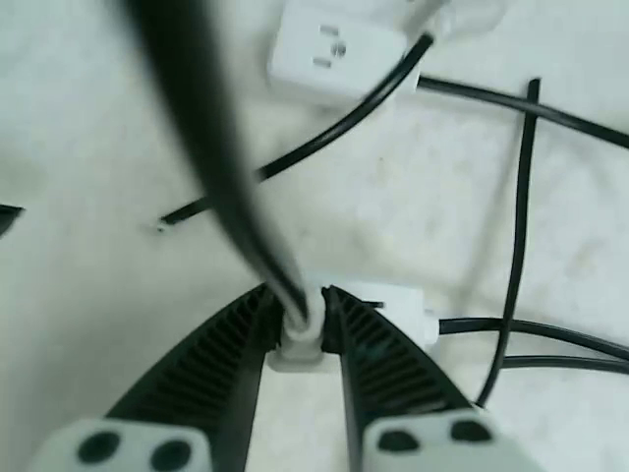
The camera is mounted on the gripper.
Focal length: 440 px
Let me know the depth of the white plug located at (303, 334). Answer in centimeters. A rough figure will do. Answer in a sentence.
From the lens, the white plug located at (303, 334) is about 13 centimeters away.
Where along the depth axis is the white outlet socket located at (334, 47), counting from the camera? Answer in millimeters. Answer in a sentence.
Looking through the camera, the white outlet socket located at (334, 47) is about 156 millimeters away.
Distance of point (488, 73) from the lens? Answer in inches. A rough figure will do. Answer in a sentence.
In camera coordinates, point (488, 73) has a depth of 7 inches.
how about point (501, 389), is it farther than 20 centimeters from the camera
No.
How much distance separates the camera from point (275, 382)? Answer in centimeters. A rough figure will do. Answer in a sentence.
Relative to the camera, point (275, 382) sits at a depth of 17 centimeters.
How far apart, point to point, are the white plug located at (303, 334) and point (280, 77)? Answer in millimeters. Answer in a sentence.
The real-world distance between the white plug located at (303, 334) and point (280, 77) is approximately 92 millimeters.
